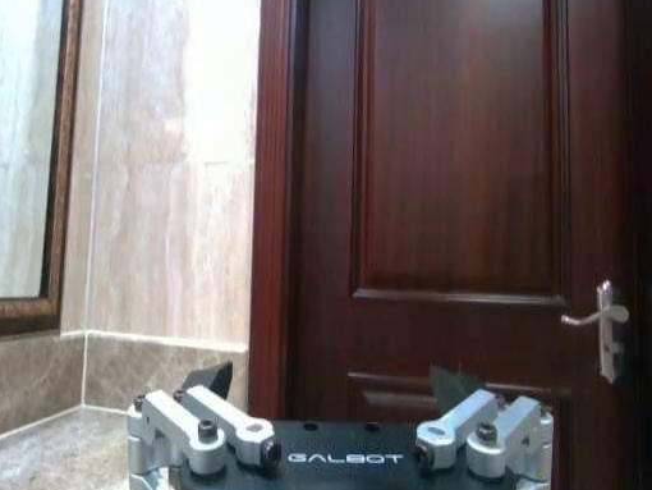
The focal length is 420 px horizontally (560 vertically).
**How far away from the viewer does the point at (197, 454) sit?
A) 51 cm B) 13 cm C) 26 cm D) 102 cm**
B

**How far away from the viewer does the point at (215, 472) sit?
A) 9 cm B) 13 cm C) 20 cm**
B

**How far away from the viewer does the point at (327, 131) sit?
A) 45 cm B) 97 cm**
B

